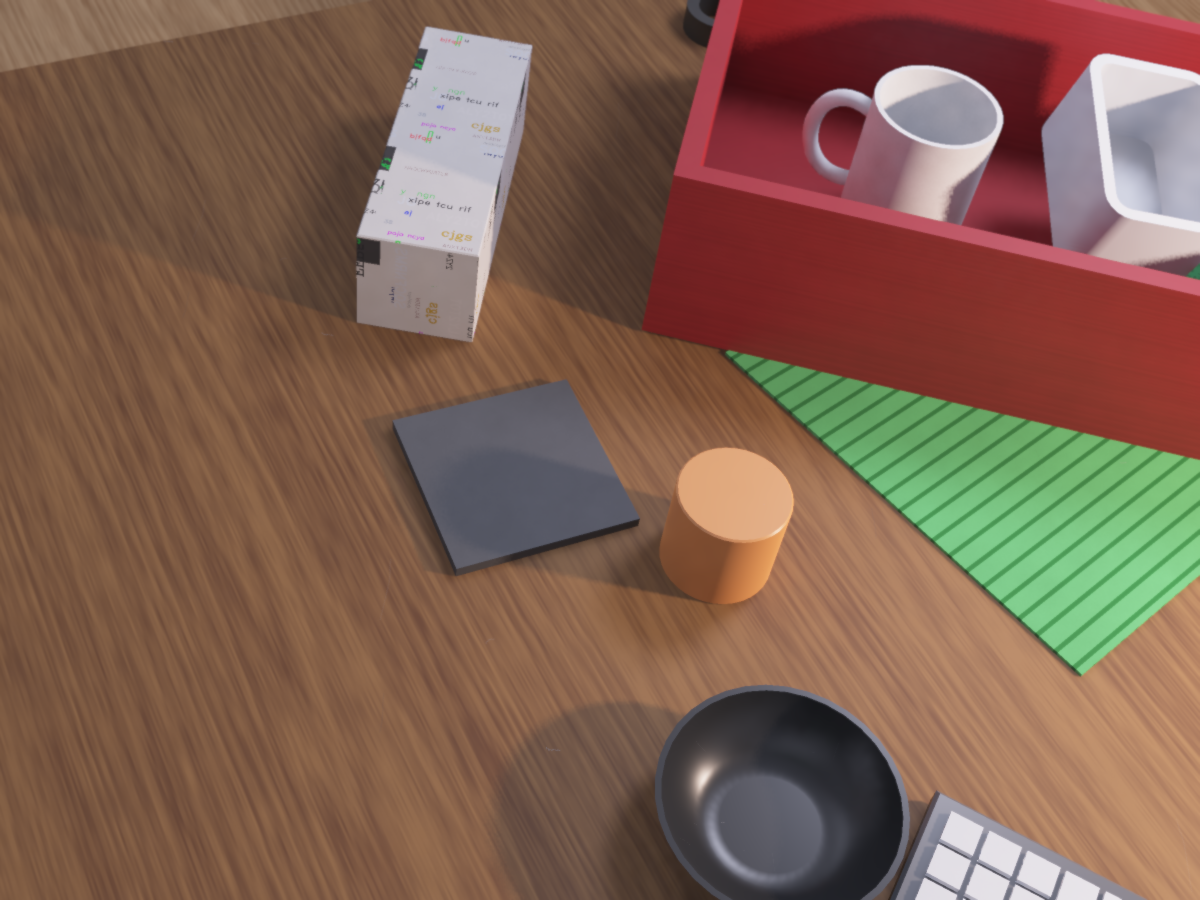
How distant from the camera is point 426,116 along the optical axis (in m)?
0.893

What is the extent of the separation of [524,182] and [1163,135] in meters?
0.404

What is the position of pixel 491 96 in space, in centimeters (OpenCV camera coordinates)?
(-6.5, -21.3, 91.2)

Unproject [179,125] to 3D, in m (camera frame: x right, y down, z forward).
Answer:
(-0.269, -0.207, 0.966)

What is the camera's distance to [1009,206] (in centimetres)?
100.8

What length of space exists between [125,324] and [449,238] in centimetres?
19.3

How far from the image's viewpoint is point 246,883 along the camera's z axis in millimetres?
660

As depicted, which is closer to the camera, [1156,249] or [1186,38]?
[1156,249]

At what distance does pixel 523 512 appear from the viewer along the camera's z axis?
2.615 feet

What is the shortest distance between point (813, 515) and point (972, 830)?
0.649 ft

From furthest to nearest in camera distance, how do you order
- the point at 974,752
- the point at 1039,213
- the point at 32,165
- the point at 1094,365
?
1. the point at 1039,213
2. the point at 32,165
3. the point at 1094,365
4. the point at 974,752

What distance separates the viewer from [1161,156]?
0.950 meters

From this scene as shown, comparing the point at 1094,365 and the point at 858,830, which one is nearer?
the point at 858,830

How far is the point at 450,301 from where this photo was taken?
0.854 metres

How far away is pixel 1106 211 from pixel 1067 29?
0.176m

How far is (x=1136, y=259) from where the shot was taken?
34.80 inches

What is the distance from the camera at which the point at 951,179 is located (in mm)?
899

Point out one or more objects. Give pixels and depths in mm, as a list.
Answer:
- tile [513,476]: 811 mm
- mug [907,158]: 892 mm
